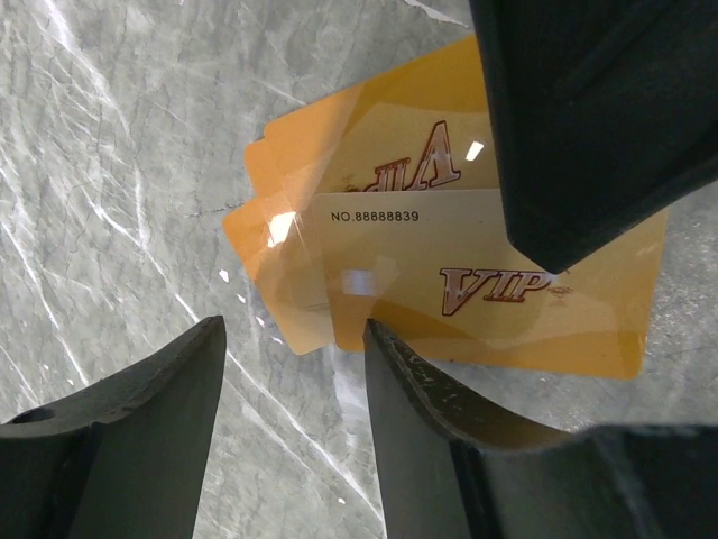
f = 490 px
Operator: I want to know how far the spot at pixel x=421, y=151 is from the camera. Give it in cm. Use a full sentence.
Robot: In camera coordinates, the spot at pixel x=421, y=151 has a depth of 13.0 centimeters.
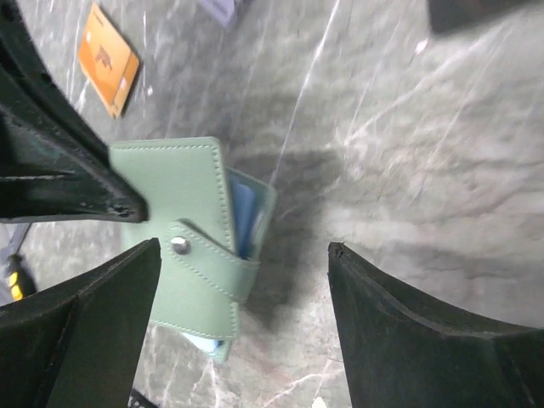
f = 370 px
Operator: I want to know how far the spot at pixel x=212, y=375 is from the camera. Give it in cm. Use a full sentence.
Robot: In camera coordinates, the spot at pixel x=212, y=375 has a depth of 25.2 centimeters.
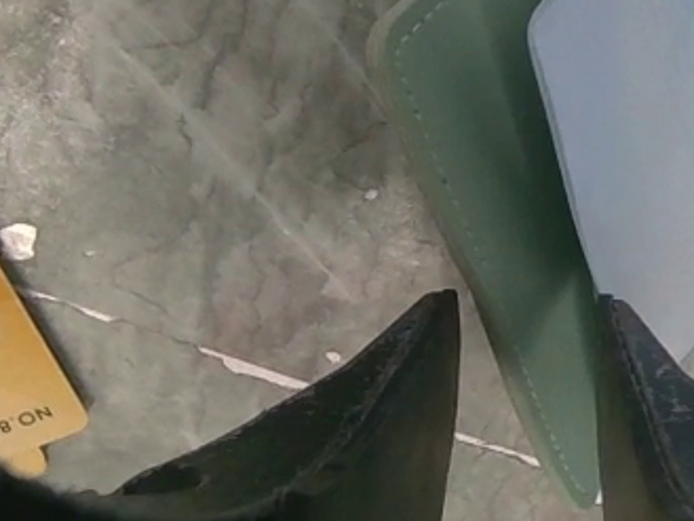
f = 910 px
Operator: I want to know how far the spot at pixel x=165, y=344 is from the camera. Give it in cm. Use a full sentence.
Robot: In camera coordinates, the spot at pixel x=165, y=344 has a depth of 18.6 centimeters.
